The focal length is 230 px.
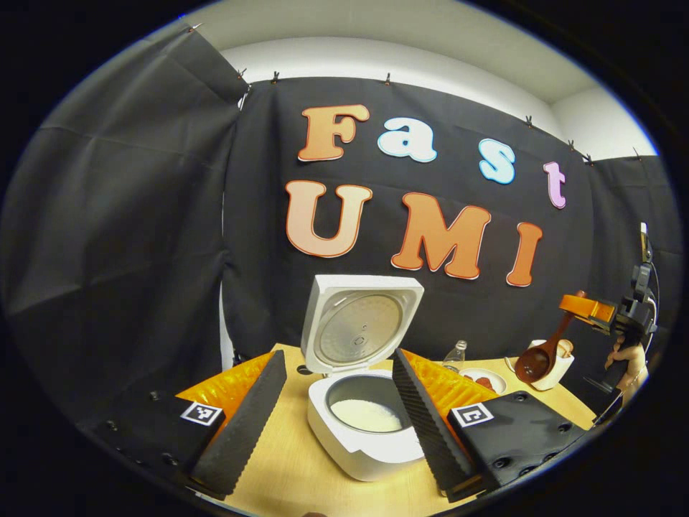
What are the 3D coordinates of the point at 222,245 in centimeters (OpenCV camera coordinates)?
(-52.0, -6.3, 88.4)

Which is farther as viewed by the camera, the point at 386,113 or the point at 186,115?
the point at 386,113

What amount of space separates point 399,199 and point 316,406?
2.461 feet

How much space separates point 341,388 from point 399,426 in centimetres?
17.1

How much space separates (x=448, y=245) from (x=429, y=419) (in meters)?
0.804

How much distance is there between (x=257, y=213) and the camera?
0.872 metres

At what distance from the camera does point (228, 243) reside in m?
0.877

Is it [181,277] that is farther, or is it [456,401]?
[181,277]

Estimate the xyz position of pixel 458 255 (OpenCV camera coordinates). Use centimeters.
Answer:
(42.5, -1.2, 78.4)

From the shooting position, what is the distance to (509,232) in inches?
29.82

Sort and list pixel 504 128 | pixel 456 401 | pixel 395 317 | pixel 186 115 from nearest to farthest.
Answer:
pixel 456 401 < pixel 395 317 < pixel 186 115 < pixel 504 128

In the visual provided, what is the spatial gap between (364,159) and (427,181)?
0.253 metres

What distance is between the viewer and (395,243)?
2.642 feet

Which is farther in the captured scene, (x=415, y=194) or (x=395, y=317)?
(x=415, y=194)

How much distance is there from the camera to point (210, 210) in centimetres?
77.3

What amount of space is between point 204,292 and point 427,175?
3.252 ft

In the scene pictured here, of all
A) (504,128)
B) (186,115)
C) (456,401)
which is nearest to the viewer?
(456,401)

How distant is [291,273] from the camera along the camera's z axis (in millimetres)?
907

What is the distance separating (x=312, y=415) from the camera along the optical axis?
13.73 inches

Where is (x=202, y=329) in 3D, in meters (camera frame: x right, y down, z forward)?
(-0.578, 0.326, 0.762)

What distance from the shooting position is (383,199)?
79.2 cm

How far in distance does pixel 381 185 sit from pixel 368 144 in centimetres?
19.9

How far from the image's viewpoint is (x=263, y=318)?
0.970 m
